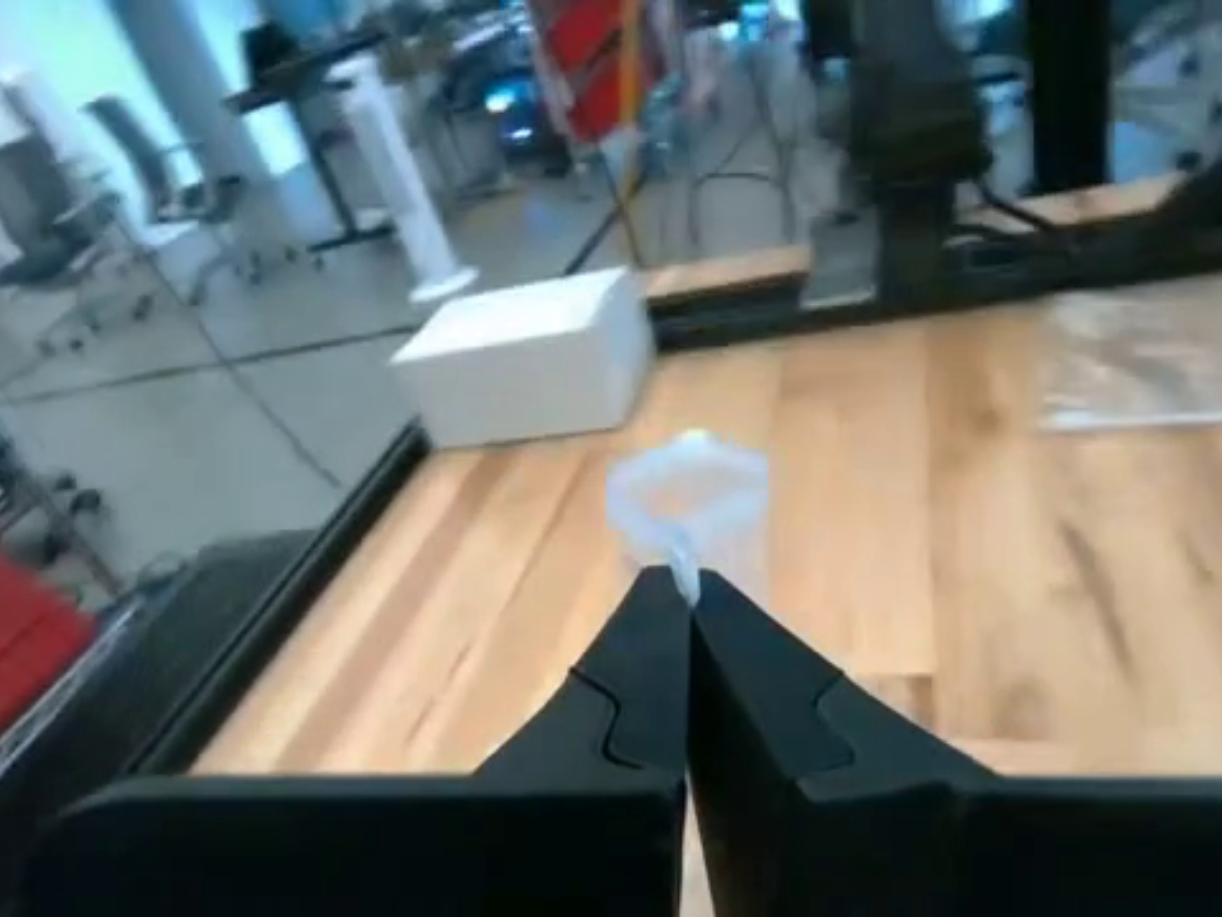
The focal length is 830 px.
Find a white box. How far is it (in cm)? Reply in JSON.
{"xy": [523, 357], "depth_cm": 55.9}
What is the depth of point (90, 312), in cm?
465.3
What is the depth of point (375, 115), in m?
2.968
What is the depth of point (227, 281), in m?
4.733
